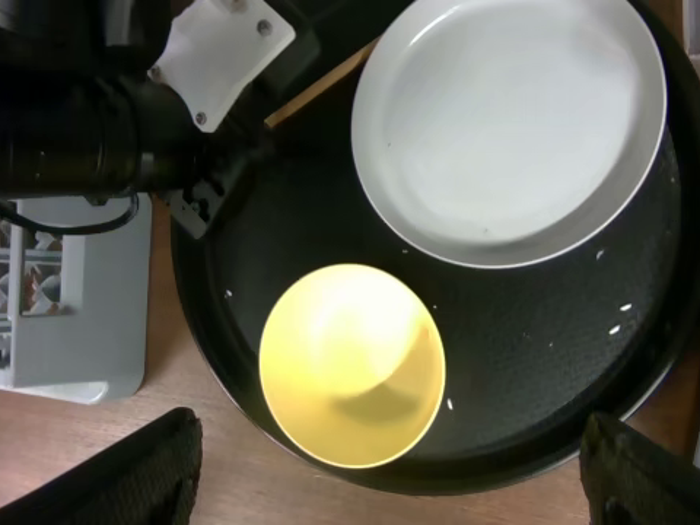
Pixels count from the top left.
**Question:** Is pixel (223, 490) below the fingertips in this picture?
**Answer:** yes

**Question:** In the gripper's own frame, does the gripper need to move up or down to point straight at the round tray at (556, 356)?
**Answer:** down

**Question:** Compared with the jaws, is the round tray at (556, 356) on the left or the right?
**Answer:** right

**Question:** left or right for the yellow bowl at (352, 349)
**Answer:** left

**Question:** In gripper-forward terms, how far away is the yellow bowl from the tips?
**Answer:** about 19.5cm

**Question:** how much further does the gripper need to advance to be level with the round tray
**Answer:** about 16.7cm

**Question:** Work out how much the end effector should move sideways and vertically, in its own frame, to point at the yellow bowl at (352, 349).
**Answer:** 2.6cm to the left, 11.6cm down

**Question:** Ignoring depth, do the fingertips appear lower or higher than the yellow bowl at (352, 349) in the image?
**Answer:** lower

